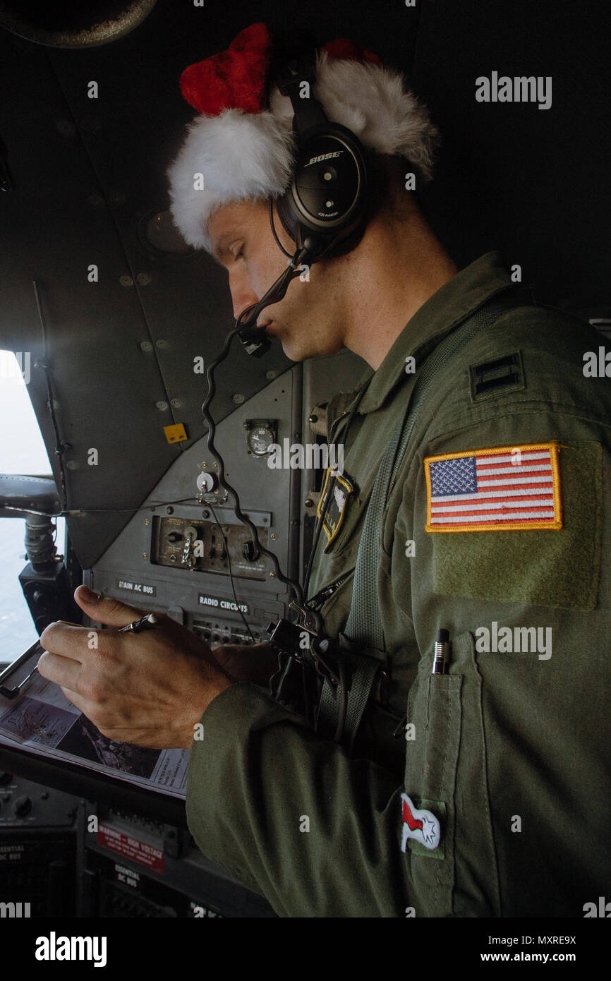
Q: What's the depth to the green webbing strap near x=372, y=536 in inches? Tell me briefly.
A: Along the camera's viewing axis, the green webbing strap near x=372, y=536 is 17.4 inches out.
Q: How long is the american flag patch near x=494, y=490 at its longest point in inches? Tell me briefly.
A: Taking its longest dimension, the american flag patch near x=494, y=490 measures about 2.9 inches.
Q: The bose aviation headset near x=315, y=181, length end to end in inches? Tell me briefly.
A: The span of the bose aviation headset near x=315, y=181 along its longest direction is 10.6 inches.
